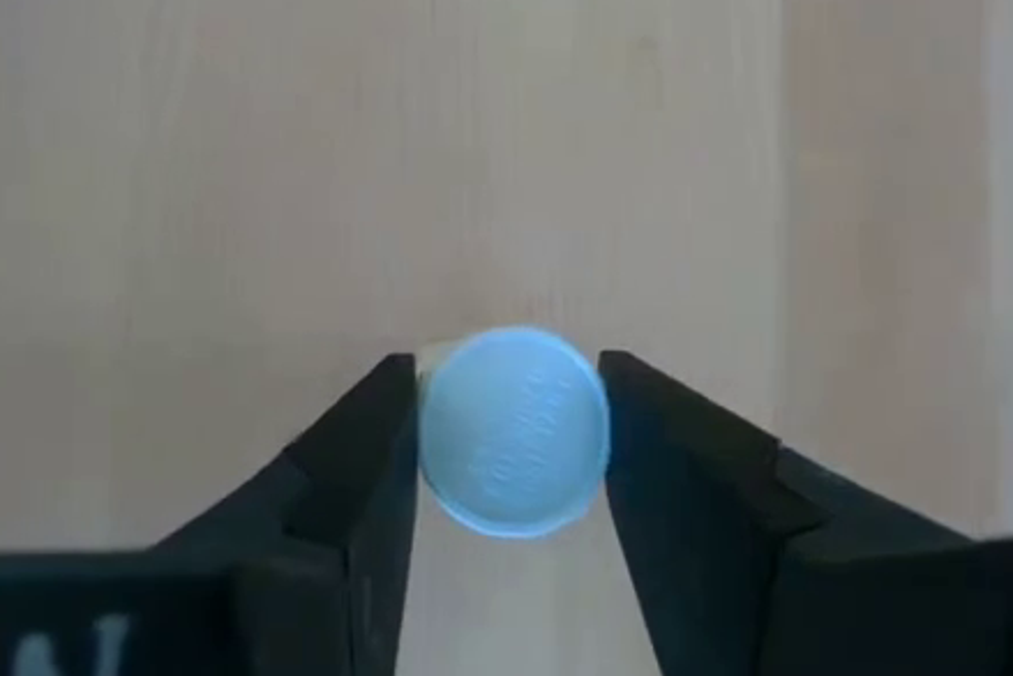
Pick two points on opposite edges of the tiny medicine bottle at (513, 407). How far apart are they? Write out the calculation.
Actual size ≈ 2.6 cm
Edge pixels: (511, 326), (517, 538)
Size in the image = sqrt((517 - 511)^2 + (538 - 326)^2) = 212 px
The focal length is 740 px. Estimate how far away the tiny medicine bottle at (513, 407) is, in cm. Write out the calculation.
Distance = focal length * actual size / size in the image = 740 * 2.6 / 212 = 9.1 cm
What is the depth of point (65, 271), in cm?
15.4
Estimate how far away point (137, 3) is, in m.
0.16
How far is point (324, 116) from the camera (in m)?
0.16
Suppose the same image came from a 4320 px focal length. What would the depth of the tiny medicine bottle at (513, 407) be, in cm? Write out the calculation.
Distance = focal length * actual size / size in the image = 4320 * 2.6 / 212 = 53.0 cm
